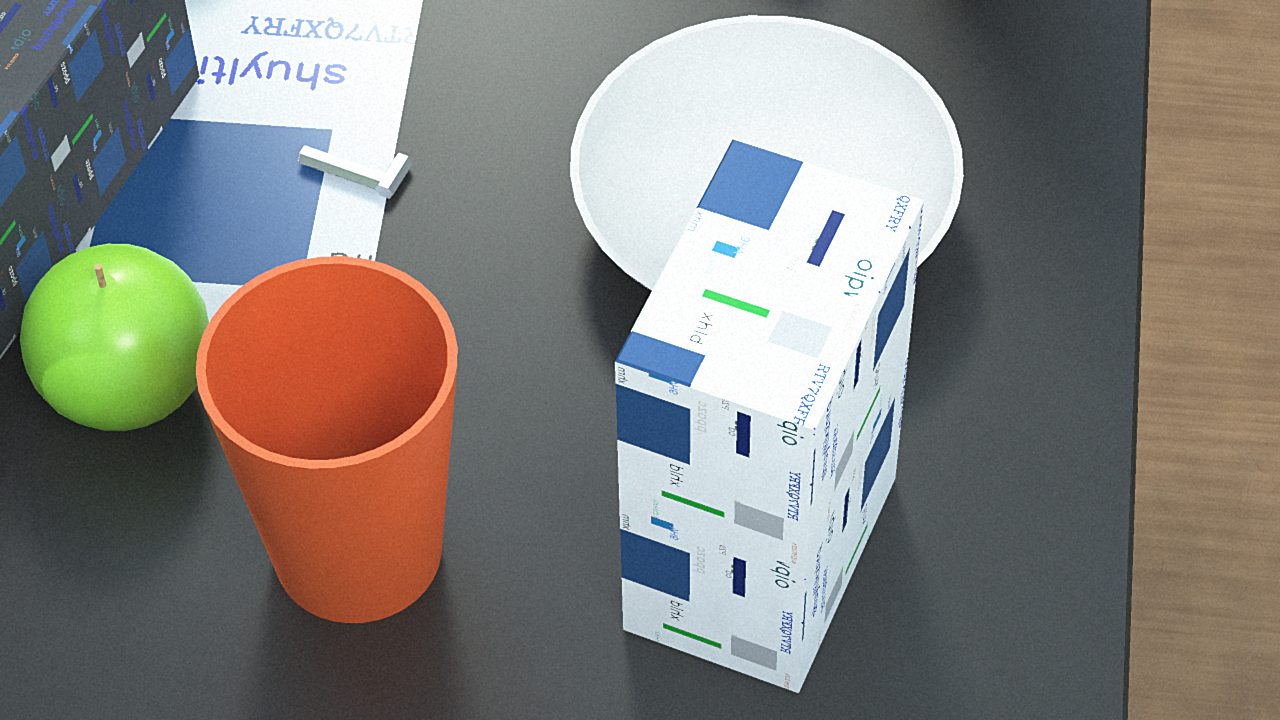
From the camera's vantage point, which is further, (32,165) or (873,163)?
(873,163)

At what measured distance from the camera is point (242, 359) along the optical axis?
0.970 metres

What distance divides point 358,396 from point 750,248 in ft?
0.549

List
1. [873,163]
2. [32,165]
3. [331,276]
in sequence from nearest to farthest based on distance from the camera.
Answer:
[331,276]
[32,165]
[873,163]

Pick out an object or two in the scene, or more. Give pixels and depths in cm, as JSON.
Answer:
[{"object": "box", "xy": [763, 411], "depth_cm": 87.6}, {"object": "hex key", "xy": [358, 171], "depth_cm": 111.9}]

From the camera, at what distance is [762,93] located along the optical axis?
1.135m

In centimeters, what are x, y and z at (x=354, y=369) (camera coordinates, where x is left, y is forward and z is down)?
(9.4, 99.9, 0.3)

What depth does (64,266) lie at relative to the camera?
103.3cm

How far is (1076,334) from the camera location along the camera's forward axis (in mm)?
1080

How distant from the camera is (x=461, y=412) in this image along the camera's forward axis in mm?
1064

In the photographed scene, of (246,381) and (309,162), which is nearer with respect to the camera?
(246,381)

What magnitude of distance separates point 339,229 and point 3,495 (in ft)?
0.519

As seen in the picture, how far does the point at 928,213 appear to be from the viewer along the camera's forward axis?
1.090m

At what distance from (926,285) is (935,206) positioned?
0.095ft

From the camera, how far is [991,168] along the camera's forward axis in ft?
3.691

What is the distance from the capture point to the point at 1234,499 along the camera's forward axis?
6.332 ft

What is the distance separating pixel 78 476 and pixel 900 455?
28.4 cm

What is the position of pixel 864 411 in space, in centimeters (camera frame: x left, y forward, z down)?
(-6.9, 94.1, 1.6)
